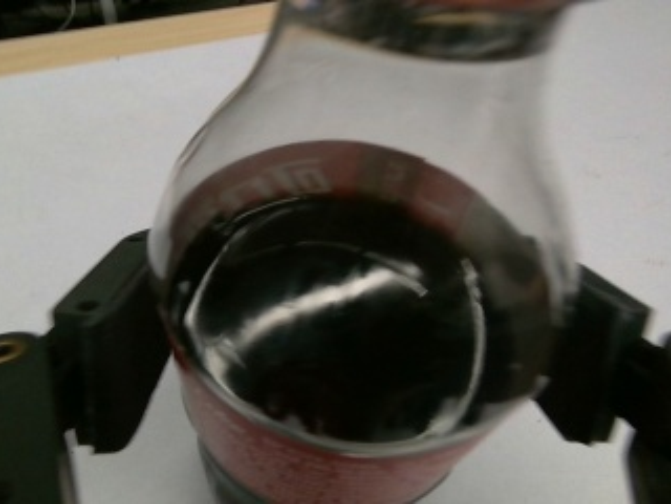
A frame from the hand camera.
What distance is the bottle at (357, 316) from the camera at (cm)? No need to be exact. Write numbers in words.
Seven centimetres.

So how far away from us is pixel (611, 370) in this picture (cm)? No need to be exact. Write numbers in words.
Eight centimetres.

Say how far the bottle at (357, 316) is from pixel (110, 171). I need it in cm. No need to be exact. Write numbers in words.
Twenty centimetres.

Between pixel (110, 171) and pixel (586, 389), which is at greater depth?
Pixel (110, 171).

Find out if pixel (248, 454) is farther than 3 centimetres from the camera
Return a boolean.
True

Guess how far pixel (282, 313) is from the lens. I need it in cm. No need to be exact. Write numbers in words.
Seven centimetres.

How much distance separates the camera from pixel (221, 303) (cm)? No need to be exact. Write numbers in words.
Seven centimetres.

